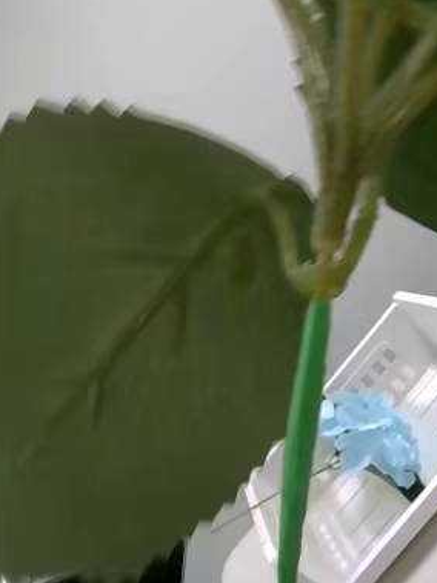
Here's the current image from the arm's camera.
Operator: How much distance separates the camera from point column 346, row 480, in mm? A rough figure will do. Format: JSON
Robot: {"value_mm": 844}
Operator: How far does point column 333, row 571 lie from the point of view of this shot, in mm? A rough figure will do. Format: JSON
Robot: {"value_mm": 701}
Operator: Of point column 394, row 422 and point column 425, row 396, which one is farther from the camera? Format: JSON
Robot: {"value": "point column 425, row 396"}
